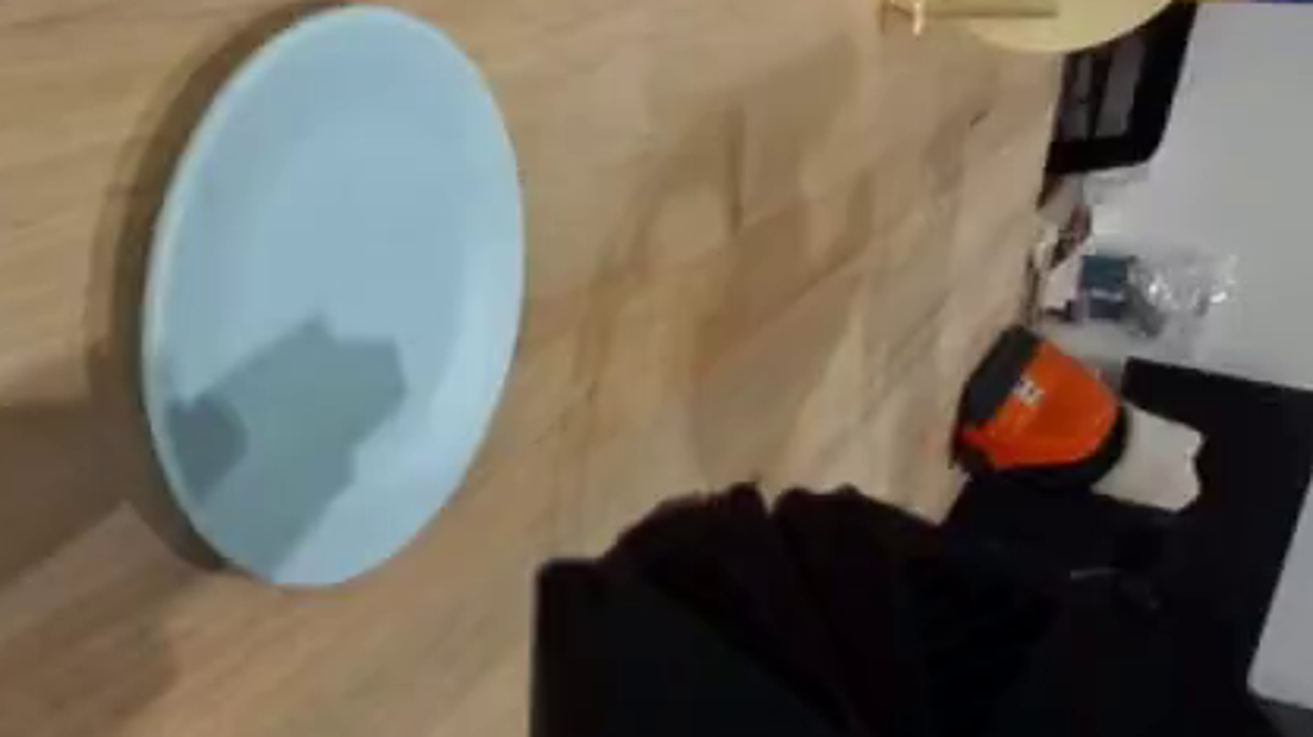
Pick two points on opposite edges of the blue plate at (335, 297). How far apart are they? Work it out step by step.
Physical span ≈ 11.2 cm
Edge pixels: (307, 582), (341, 4)
Span in the image = √((341 - 307)² + (582 - 4)²) = 579 px
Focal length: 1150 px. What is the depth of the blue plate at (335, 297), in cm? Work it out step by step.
Distance = focal length × physical span / span in the image = 1150 × 11.2 / 579 = 22.2 cm
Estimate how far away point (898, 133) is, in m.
0.58
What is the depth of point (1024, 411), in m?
0.91
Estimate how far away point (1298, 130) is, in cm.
204.5
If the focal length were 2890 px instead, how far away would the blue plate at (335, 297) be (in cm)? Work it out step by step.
Distance = focal length × physical span / span in the image = 2890 × 11.2 / 579 = 55.9 cm
